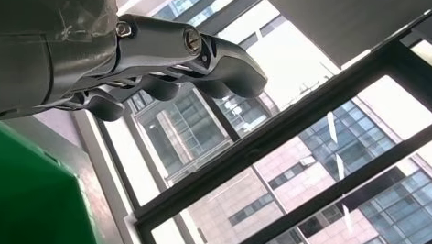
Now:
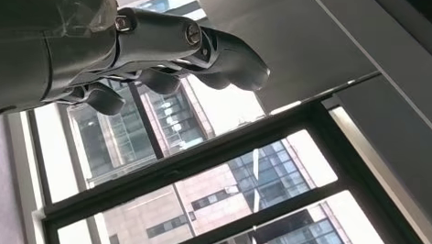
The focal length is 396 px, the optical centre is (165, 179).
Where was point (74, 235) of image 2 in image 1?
[166, 233]
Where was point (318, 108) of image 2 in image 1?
[398, 48]
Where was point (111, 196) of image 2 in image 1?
[191, 191]
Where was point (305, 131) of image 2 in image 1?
[387, 77]
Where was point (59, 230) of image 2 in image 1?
[153, 231]
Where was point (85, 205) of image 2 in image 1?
[169, 204]
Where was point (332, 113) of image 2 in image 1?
[415, 49]
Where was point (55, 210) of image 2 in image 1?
[144, 213]
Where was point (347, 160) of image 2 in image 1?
out of view
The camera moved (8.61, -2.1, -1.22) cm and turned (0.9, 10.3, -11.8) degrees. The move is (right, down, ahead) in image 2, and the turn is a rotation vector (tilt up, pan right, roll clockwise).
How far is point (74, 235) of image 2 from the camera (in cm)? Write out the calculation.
In image 1: (166, 233)
Lens distortion: small
With the camera's turn undone = (166, 233) rotated by (-0.9, -10.3, 11.8) degrees = (82, 232)
Shift in x = 82 − 74 = 8 px, too small to triangulate
Depth by eye ≈ 309.3 cm
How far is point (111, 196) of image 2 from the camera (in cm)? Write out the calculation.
In image 1: (191, 191)
Lens distortion: small
With the camera's turn undone = (191, 191) rotated by (-0.9, -10.3, 11.8) degrees = (116, 195)
Shift in x = 116 − 111 = 5 px, too small to triangulate
Depth by eye ≈ 313.1 cm
